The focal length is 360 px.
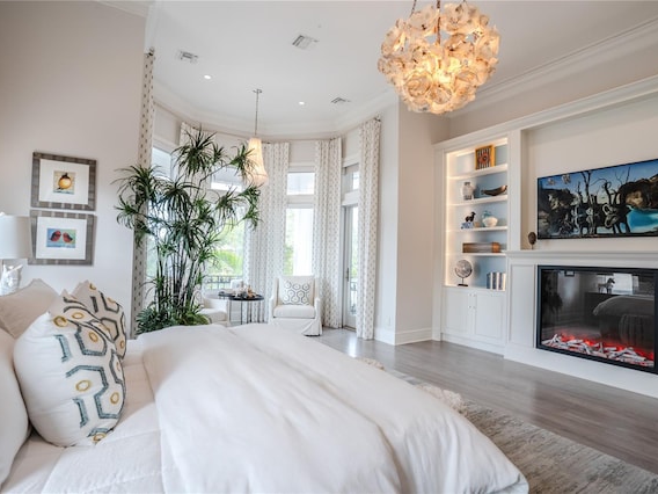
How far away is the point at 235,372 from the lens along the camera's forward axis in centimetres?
138

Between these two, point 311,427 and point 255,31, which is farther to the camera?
point 255,31

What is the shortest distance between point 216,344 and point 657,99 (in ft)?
14.9

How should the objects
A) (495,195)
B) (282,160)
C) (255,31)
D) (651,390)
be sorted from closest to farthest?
1. (651,390)
2. (255,31)
3. (495,195)
4. (282,160)

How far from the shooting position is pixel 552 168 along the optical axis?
427cm

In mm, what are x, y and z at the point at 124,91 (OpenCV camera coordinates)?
(-1942, -1483, 3492)

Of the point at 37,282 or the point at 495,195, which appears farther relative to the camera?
the point at 495,195

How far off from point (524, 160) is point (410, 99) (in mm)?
2630

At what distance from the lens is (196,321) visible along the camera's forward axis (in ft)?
12.4

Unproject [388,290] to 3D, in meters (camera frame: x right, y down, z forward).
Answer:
(0.87, 0.63, 5.19)

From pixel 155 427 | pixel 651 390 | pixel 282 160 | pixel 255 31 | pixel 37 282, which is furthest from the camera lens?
pixel 282 160

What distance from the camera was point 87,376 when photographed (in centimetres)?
116

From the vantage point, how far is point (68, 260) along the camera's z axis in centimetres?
323

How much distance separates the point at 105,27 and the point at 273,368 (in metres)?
3.72

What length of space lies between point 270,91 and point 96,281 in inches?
135

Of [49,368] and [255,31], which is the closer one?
[49,368]

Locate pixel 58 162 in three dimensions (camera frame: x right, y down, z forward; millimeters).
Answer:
(-2348, -731, 3206)

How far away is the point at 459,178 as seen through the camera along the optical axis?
529 centimetres

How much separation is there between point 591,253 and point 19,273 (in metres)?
4.89

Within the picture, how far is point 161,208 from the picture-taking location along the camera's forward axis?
12.1 feet

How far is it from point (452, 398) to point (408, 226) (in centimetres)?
328

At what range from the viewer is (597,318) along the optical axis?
12.0 ft

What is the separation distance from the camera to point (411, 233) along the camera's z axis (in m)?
5.20
